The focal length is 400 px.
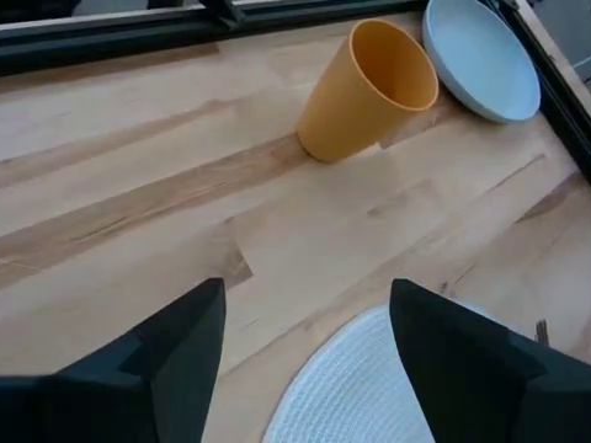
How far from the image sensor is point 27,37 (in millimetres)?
257

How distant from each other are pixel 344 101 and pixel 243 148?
0.294 feet

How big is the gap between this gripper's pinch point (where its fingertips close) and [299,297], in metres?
0.196

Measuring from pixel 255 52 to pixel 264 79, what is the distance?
30mm

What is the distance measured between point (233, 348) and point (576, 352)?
38.1 centimetres

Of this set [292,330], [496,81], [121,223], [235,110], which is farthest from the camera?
[496,81]

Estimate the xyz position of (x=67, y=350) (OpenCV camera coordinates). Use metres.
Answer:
(-0.131, 0.074, 0.219)

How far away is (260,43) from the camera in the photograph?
0.375m

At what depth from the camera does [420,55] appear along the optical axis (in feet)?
1.017

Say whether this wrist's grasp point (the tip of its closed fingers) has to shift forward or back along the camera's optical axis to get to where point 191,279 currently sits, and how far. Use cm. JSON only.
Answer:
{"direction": "forward", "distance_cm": 15.8}

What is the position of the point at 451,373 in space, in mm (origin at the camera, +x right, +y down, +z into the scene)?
(30, 29, 78)

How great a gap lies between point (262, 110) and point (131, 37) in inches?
4.64

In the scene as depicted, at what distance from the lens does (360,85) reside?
0.271 metres

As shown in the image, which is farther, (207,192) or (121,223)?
(207,192)

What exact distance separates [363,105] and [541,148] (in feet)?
1.281

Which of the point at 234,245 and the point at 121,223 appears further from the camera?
the point at 234,245

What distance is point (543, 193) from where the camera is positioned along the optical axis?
0.514 m

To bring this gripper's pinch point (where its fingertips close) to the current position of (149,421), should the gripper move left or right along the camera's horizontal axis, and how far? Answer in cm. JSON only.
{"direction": "left", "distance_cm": 2.5}

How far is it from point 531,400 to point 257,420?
231 millimetres

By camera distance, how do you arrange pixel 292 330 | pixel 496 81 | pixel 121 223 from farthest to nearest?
pixel 496 81 > pixel 292 330 > pixel 121 223

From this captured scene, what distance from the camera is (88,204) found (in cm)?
25.2

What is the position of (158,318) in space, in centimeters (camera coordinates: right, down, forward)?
(-2.7, 1.9, 7.7)

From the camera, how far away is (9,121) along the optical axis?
0.809 feet

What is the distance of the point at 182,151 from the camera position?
29.8 cm

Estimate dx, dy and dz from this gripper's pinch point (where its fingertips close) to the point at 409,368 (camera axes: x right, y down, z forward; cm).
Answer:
(2.3, 1.5, -1.4)

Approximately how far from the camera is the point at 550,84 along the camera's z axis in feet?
1.995
